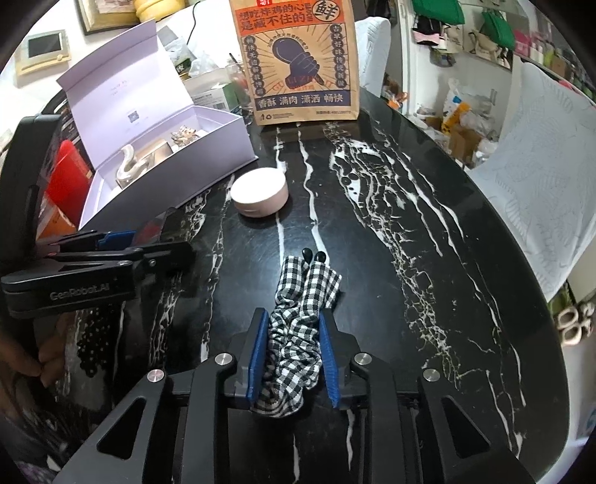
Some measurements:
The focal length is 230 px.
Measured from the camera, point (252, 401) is 64mm away.
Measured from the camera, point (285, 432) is 98mm away.
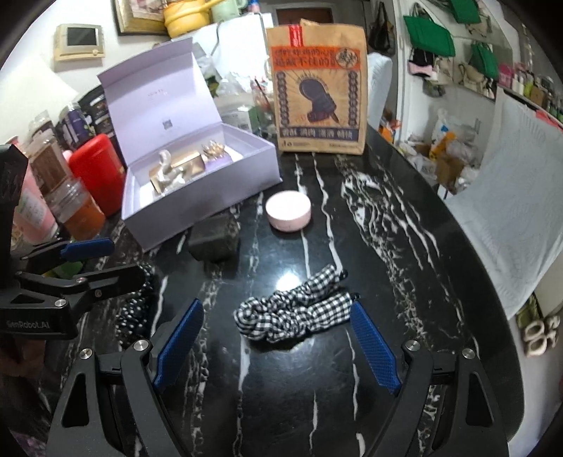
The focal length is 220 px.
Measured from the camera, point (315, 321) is 151mm away.
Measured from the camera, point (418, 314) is 151mm away.
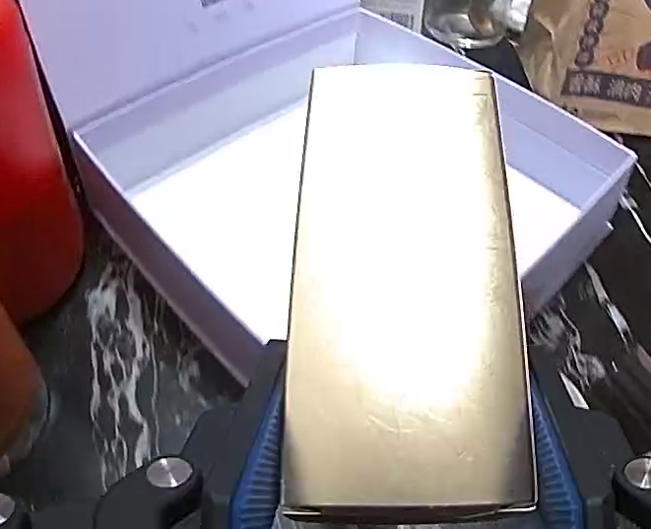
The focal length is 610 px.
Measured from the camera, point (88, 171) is 304mm away.
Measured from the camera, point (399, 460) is 98mm away.
